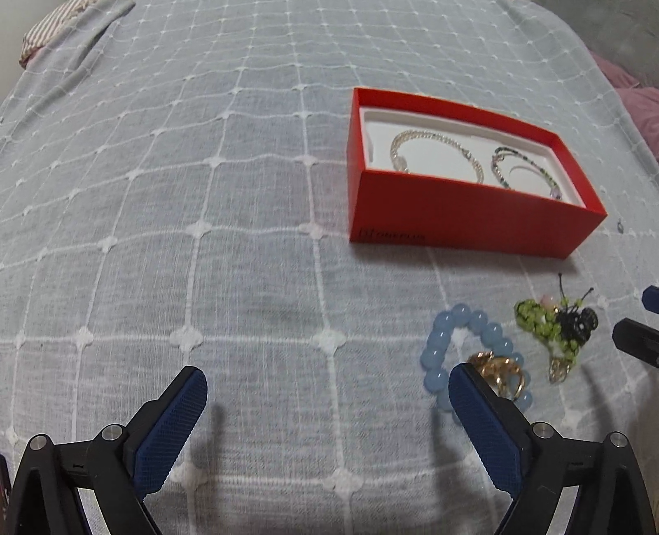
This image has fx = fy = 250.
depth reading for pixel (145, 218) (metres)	0.172
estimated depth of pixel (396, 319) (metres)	0.151
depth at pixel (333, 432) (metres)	0.117
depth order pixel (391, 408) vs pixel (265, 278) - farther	pixel (265, 278)
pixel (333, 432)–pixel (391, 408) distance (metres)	0.028
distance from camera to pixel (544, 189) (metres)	0.170
